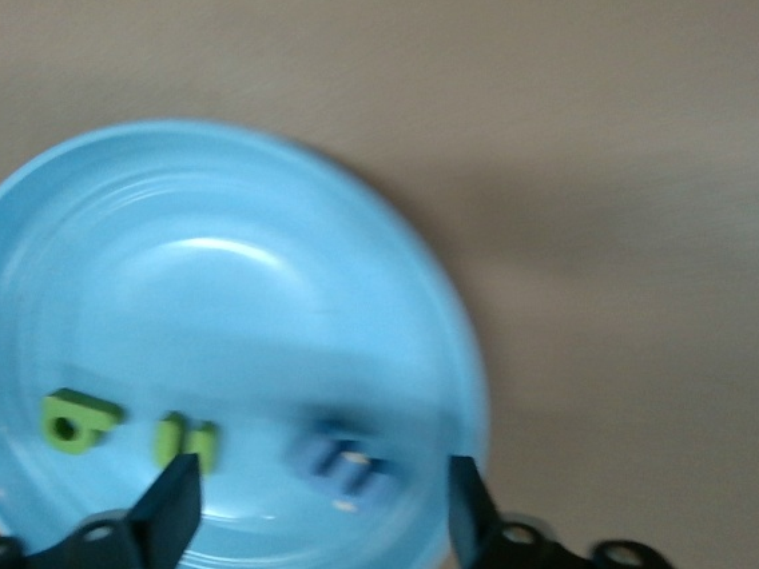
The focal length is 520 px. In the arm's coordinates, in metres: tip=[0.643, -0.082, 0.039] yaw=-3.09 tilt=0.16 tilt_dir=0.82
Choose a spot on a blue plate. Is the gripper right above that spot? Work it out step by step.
Blue plate: at (198, 270)
Where the gripper would land: (340, 438)
Error right in the image ≈ -0.052 m
Error up in the image ≈ 0.066 m
Image right, in the arm's axes = (cos(yaw), sin(yaw)) = (cos(-3.09), sin(-3.09)) = (-0.999, -0.052)
Image up, in the arm's axes = (-sin(yaw), cos(yaw)) = (0.052, -0.999)
Move = error right × image right + error up × image up = -0.052 × (-0.999, -0.052) + 0.066 × (0.052, -0.999) = (0.055, -0.063) m
Target = tip + move = (0.643, -0.082) + (0.055, -0.063) = (0.698, -0.145) m
Distance to move = √(0.055² + (-0.063)²) = 0.084 m
Lined up (within 0.02 m)? 0.084 ≥ 0.02, so no
